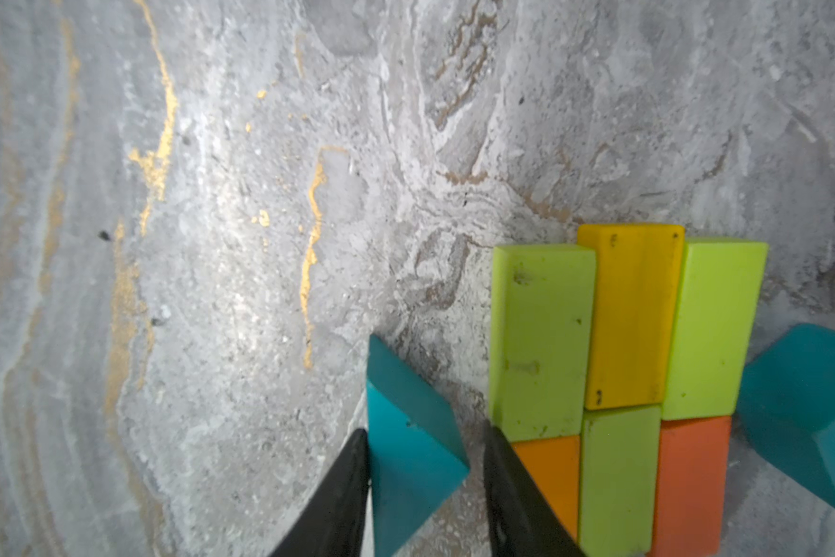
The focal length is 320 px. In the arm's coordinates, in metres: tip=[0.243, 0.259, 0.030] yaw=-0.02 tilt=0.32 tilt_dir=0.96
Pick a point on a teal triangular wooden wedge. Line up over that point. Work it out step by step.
Teal triangular wooden wedge: at (412, 445)
Going straight down, the gripper lands at: (431, 447)
Error right in the image ≈ -0.007 m
Error up in the image ≈ 0.008 m
Image right, in the arm's axes = (cos(yaw), sin(yaw)) = (cos(-0.02), sin(-0.02)) = (1.000, -0.020)
Image up, in the arm's axes = (-sin(yaw), cos(yaw)) = (0.020, 1.000)
Move = error right × image right + error up × image up = -0.007 × (1.000, -0.020) + 0.008 × (0.020, 1.000) = (-0.007, 0.008) m
New position = tip + move = (0.243, 0.259) + (-0.007, 0.008) = (0.236, 0.267) m
Length of the move = √((-0.007)² + 0.008²) = 0.011 m
Lined up before the move (within 0.02 m)? 0.011 < 0.02, so yes
